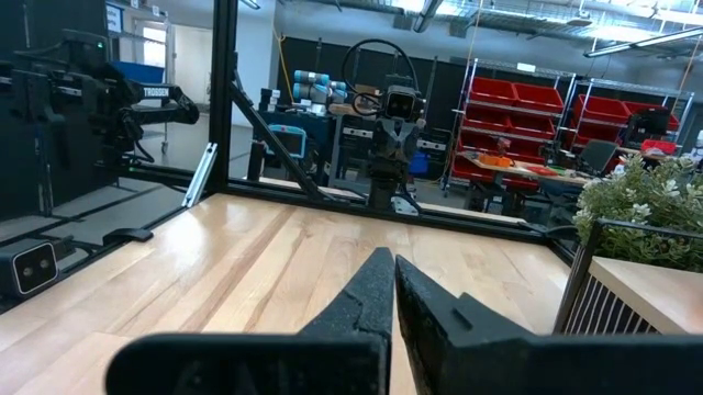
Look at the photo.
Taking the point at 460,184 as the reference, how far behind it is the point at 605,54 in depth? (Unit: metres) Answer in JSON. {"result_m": 0.73}
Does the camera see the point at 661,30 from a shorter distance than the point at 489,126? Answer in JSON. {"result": false}
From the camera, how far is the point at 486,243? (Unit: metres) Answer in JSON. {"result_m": 0.70}
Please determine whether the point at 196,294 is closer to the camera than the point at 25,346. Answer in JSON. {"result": false}
